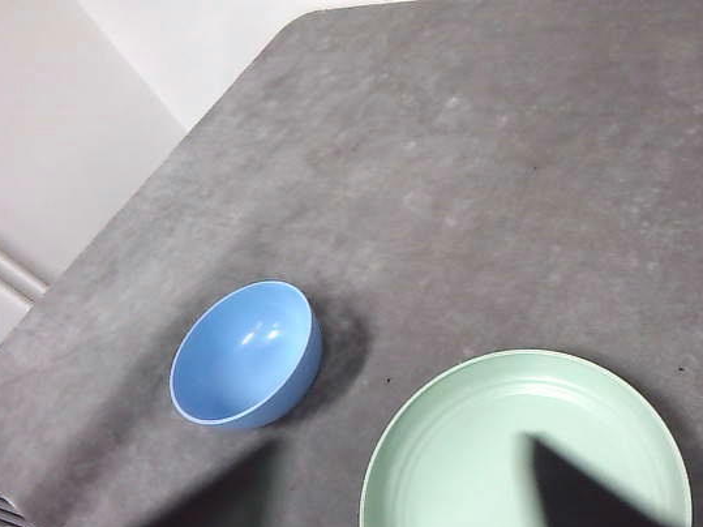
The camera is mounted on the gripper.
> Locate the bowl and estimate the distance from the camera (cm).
[244, 354], 53 centimetres
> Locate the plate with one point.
[481, 484]
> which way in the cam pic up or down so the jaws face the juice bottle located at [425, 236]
not visible
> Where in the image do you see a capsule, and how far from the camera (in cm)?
no capsule in this image
